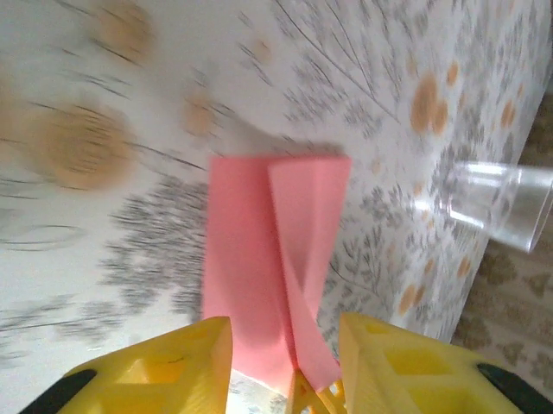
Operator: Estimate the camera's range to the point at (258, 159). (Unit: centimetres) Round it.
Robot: Somewhere near 16 centimeters.
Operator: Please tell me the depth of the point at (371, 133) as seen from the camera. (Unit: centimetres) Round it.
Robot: It's roughly 23 centimeters from the lens.
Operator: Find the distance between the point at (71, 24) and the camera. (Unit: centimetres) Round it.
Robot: Roughly 10 centimeters.
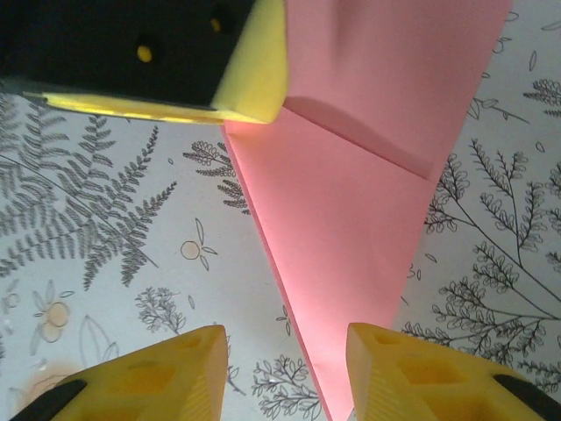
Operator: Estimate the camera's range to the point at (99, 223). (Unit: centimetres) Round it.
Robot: Somewhere near 15 centimeters.
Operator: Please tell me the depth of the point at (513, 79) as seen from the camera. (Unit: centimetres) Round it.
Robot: It's roughly 14 centimeters from the lens.
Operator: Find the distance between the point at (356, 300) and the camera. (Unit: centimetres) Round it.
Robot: Roughly 13 centimeters.
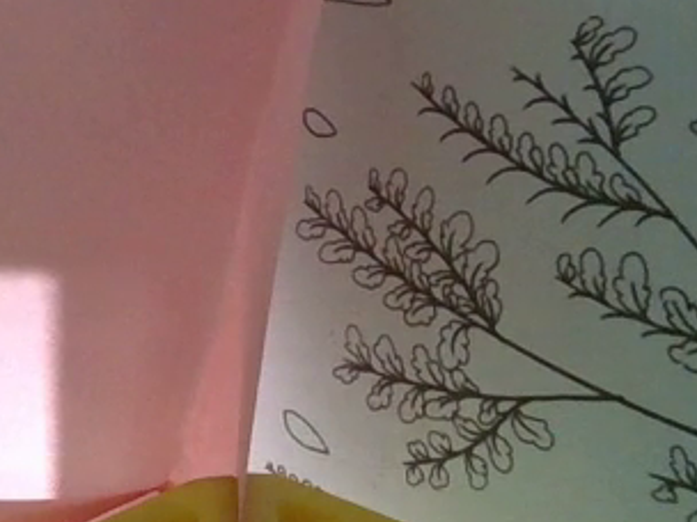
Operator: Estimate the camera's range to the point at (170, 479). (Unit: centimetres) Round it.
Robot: Somewhere near 11 centimeters.
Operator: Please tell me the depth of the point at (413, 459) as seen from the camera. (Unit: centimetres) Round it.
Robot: It's roughly 10 centimeters from the lens.
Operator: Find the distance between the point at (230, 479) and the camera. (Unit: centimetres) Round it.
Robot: Roughly 9 centimeters.
